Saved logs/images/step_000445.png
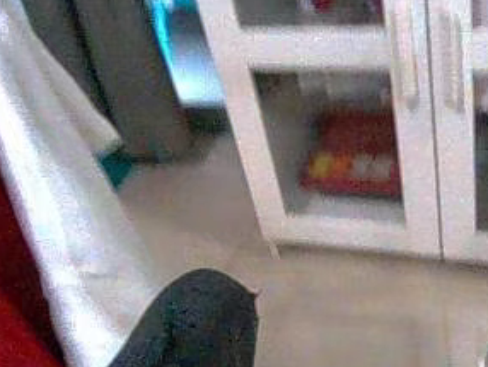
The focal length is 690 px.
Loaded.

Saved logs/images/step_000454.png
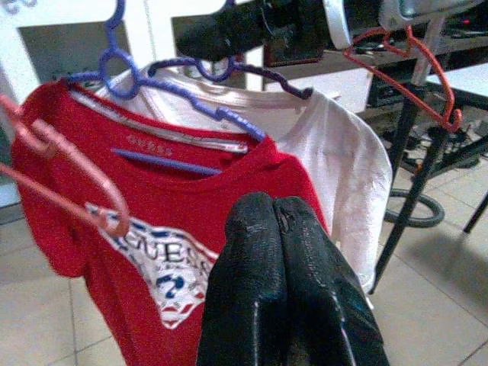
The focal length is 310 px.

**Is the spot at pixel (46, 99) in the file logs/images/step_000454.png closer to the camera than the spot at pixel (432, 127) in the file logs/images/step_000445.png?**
yep

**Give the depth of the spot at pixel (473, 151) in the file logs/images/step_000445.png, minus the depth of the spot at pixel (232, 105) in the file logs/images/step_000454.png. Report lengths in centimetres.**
72.2cm

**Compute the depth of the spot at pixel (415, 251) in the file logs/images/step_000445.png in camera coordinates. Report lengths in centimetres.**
120.9cm

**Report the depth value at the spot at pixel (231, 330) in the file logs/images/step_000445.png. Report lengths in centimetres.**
8.7cm

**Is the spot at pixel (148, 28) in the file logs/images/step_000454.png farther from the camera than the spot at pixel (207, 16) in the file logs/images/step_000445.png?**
nope

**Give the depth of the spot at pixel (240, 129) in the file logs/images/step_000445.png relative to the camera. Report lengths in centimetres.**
122.2cm

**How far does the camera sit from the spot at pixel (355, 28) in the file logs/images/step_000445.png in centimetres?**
102.5cm

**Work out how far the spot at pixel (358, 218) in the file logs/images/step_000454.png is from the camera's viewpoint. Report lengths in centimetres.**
33.7cm

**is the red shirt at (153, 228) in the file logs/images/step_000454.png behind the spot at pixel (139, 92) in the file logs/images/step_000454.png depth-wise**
yep

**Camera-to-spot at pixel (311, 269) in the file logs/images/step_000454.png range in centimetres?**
6.3cm

